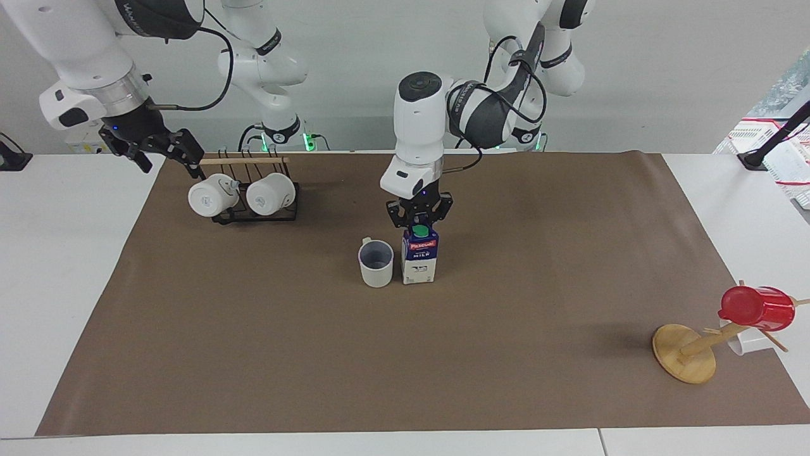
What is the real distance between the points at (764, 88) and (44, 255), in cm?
286.6
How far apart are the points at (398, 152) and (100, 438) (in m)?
0.805
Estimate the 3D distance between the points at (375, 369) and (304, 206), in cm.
50.6
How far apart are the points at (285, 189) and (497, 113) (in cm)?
58.6
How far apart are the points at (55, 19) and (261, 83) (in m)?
0.708
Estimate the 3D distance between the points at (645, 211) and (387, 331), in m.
0.823
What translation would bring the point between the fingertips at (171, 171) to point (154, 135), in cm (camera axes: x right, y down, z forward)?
3.2, -4.4, -9.7
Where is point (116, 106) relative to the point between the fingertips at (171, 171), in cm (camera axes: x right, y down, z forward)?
3.1, -6.4, -17.7
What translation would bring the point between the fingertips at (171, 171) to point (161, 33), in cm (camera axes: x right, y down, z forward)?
9.4, -16.2, -18.0
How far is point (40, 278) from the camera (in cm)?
96.1
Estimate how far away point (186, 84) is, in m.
1.698
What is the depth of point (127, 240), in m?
1.031
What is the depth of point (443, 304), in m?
0.945
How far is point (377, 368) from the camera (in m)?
0.853
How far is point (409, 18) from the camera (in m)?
1.515
